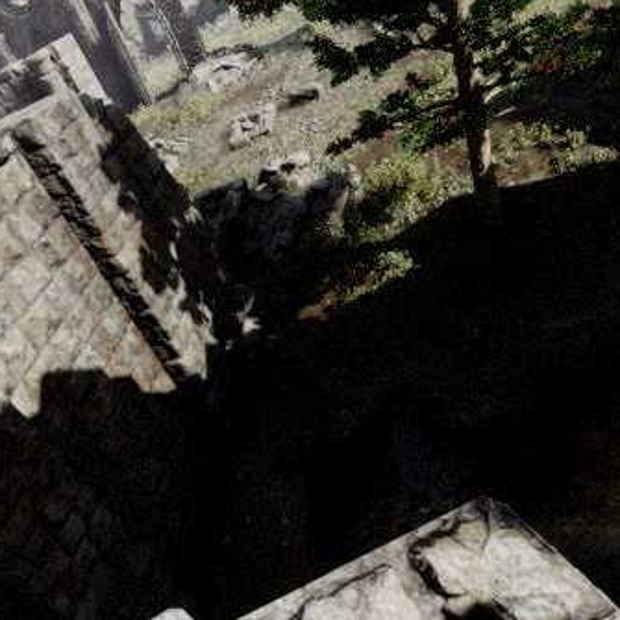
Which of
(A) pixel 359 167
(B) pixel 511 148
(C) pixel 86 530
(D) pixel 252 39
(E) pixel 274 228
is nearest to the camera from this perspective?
(C) pixel 86 530

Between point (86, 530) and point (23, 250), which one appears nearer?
point (86, 530)

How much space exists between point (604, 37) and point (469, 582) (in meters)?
7.07

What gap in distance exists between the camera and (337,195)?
13032 mm

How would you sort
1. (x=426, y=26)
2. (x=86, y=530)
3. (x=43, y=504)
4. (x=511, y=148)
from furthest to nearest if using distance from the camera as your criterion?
(x=426, y=26) → (x=511, y=148) → (x=86, y=530) → (x=43, y=504)

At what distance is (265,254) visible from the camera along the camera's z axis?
1294 centimetres

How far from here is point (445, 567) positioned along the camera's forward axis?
1471 mm

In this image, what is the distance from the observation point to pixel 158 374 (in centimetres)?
916

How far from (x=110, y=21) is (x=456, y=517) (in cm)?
2462

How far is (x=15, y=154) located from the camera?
23.4ft

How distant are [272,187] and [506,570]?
13.2 metres

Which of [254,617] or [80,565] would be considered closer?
[254,617]

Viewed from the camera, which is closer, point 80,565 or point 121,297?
point 80,565

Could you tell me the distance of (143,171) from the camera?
404 inches

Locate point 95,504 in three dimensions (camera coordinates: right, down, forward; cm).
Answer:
(-247, 223, 647)

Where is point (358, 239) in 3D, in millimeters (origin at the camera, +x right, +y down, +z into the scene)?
(939, -1431, 12549)

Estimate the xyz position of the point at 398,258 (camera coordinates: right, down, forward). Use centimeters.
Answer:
(163, -96, 1155)

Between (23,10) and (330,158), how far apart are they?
1563 cm

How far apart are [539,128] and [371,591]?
1273 centimetres

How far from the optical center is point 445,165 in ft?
42.0

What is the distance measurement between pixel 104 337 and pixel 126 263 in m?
1.10

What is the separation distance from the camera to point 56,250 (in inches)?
294

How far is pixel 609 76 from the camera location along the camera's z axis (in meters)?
12.7
